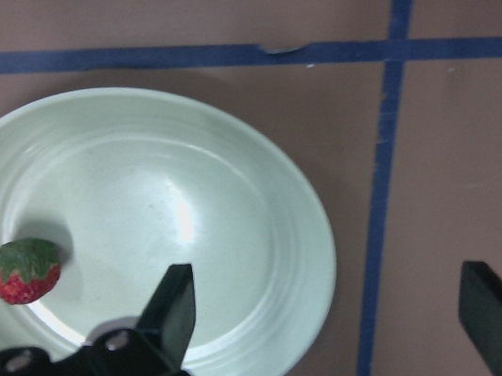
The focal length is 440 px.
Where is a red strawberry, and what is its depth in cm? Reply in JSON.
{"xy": [25, 272], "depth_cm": 21.0}
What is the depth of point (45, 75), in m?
0.202
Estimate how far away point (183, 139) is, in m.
0.206
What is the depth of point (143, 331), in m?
0.108
